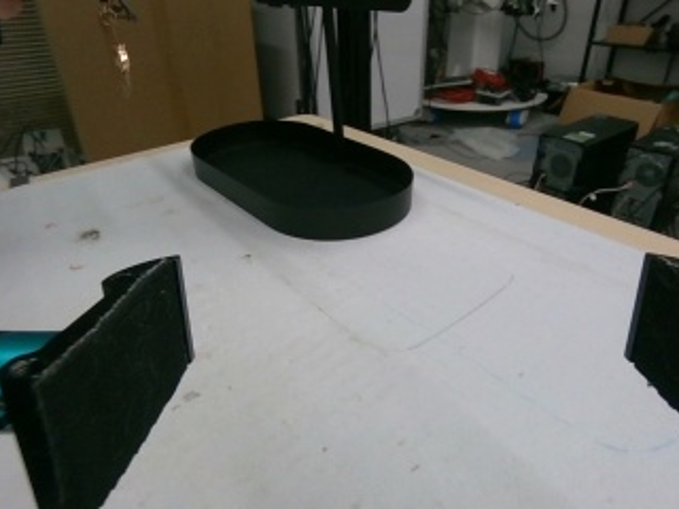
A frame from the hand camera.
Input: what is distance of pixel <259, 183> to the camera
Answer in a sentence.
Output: Pixel <259, 183> appears at a camera distance of 50.9 cm.
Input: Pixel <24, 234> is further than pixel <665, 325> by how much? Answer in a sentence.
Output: In this image, pixel <24, 234> is behind pixel <665, 325> by roughly 35.5 cm.
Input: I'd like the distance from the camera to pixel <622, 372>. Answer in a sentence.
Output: The camera sees pixel <622, 372> at a depth of 25.5 cm.
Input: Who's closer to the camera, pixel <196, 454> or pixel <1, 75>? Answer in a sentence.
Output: Between pixel <196, 454> and pixel <1, 75>, the one closer to the camera is pixel <196, 454>.
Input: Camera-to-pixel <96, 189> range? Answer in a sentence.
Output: The estimated depth of pixel <96, 189> from the camera is 51.5 cm.
